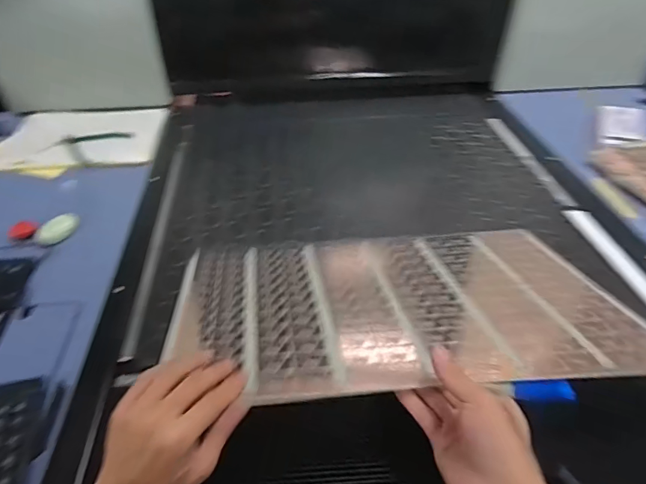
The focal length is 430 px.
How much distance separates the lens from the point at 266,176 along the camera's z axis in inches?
30.57

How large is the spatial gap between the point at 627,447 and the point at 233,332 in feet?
1.491

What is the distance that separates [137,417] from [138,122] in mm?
790

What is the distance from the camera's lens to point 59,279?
58.3 centimetres

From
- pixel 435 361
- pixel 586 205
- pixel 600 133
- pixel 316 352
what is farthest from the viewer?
pixel 600 133

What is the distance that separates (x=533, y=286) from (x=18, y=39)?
111.5cm

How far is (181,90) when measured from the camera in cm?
102.1

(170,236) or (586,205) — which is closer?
(170,236)

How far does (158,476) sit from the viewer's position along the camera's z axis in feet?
1.045

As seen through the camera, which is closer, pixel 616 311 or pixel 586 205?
pixel 616 311

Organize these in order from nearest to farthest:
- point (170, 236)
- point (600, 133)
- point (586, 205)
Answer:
point (170, 236) < point (586, 205) < point (600, 133)

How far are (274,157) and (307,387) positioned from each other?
1.810ft

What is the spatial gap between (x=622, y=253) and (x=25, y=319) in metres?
0.836

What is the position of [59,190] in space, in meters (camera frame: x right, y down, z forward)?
(-0.472, -0.093, 0.726)

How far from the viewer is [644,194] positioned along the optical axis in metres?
0.774

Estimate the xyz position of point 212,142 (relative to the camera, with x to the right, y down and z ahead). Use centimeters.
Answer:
(-23.1, -20.6, 86.4)

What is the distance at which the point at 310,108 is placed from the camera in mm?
973

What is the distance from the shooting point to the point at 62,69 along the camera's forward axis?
0.987m

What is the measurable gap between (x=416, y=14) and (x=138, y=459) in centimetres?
186.2

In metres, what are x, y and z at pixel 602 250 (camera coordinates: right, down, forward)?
(0.408, 0.012, 0.671)

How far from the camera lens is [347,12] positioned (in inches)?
70.15

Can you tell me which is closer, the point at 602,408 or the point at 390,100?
the point at 602,408

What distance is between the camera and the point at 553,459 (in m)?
0.531
